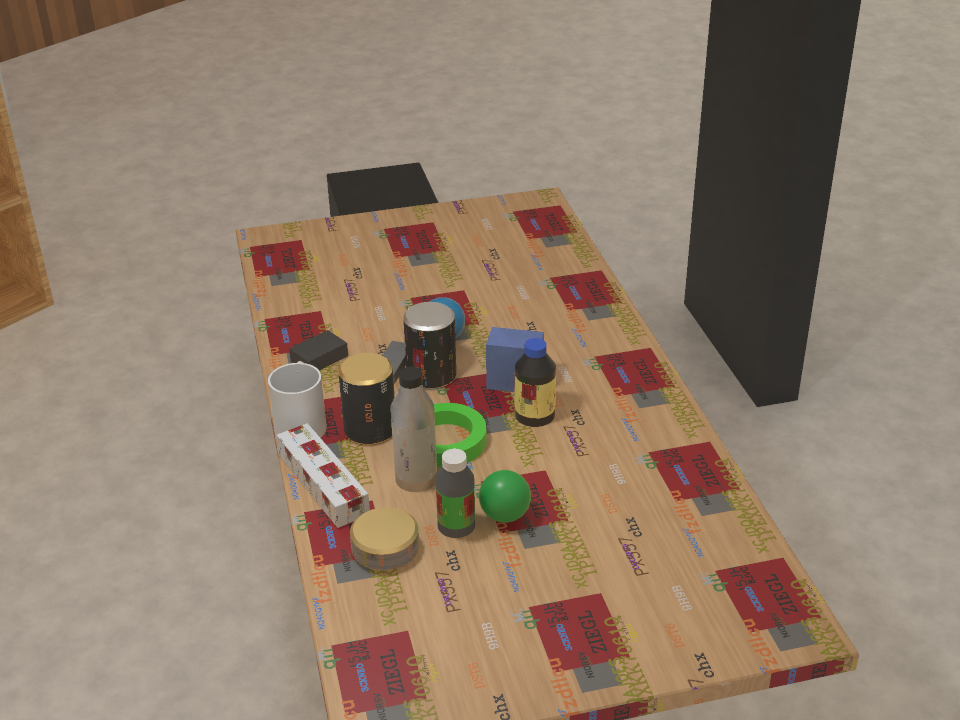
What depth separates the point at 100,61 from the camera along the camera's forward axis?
484.6 centimetres

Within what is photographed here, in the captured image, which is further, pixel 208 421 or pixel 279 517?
pixel 208 421

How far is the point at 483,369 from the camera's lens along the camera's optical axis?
1.929 meters

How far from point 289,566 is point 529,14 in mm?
3186

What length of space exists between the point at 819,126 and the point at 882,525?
2.758ft

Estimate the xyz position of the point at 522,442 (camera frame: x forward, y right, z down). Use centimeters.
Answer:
(178.6, 5.9, 11.4)

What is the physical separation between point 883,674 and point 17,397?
6.769ft

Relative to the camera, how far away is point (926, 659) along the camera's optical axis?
2.402 metres

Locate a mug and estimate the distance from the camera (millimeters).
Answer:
[297, 398], 1742 millimeters

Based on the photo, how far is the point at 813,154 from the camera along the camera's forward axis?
267.1 centimetres

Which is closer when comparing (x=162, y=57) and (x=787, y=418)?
(x=787, y=418)

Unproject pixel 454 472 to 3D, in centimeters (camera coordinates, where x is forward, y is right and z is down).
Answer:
(158.2, -3.1, 13.8)

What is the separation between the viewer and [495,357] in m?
1.852

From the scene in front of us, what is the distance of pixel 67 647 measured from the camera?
2.458 metres

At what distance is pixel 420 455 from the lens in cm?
166.9

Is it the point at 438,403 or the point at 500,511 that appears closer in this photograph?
the point at 500,511

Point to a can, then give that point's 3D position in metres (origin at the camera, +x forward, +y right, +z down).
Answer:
[431, 342], at (1.838, -0.069, -0.025)

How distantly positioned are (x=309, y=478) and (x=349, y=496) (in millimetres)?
72

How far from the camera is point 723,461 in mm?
1746
